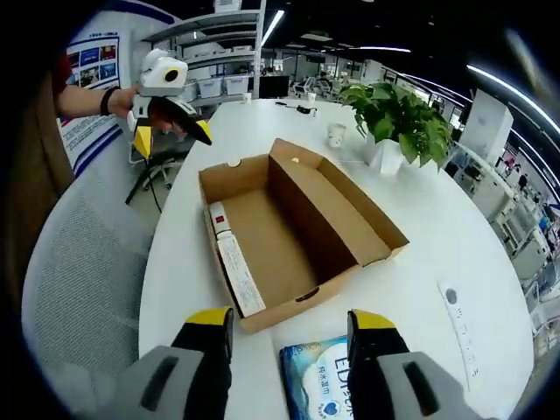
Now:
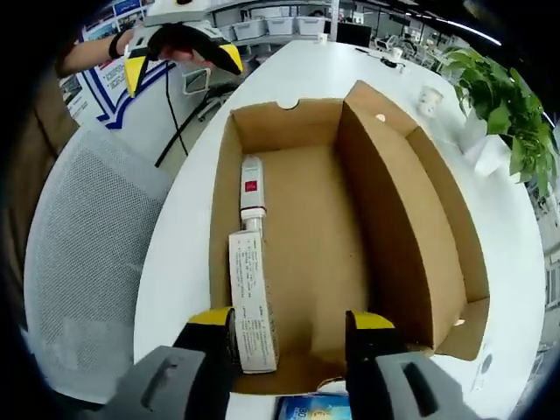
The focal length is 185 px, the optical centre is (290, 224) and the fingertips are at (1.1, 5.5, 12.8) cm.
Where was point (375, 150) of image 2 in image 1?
[295, 184]
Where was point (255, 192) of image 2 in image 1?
[223, 222]
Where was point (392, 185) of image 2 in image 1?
[311, 204]
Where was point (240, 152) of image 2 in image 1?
[206, 202]
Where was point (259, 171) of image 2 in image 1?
[223, 211]
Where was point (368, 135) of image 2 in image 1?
[288, 175]
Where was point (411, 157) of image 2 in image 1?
[323, 181]
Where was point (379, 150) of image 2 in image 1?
[297, 183]
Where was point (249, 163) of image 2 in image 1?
[215, 207]
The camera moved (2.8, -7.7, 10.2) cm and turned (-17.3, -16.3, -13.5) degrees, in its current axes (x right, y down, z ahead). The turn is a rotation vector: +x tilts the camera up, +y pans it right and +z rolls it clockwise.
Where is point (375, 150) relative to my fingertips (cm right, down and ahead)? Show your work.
Same point in image 1: (295, 184)
Lens distortion: too large to triangulate
Depth ≈ 16.1 cm
Right of the camera ≈ 8.6 cm
Down from the camera ≈ -7.4 cm
Offset = (right, down, depth) - fingertips = (8.6, -7.4, 16.1) - (1.1, 5.5, 12.8) = (7.5, -12.9, 3.3) cm
Would closing now pinch that exact spot? no
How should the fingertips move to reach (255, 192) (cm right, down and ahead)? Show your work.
Same point in image 1: (223, 222)
Lens distortion: small
Corrected for the turn = (223, 222) rotated by (17.3, 16.3, 13.5) degrees = (285, 156)
Disparity in y = 156 - 192 = -36 px
Pixels from centre = 156 - 224 = -68 px
Depth = (focal length × move down - pixels from centre × move ahead) / disparity = (185 × (-7.7) - (-68) × 10.2) / (-36) = (-1424.5 - (-693.6)) / (-36) = -730.9 / (-36) = 20.3 cm
Right of the camera ≈ -3.9 cm
Down from the camera ≈ -3.7 cm
Offset = (right, down, depth) - fingertips = (-3.9, -3.7, 20.3) - (1.1, 5.5, 12.8) = (-5.0, -9.2, 7.5) cm
Would closing now pinch that exact spot? no
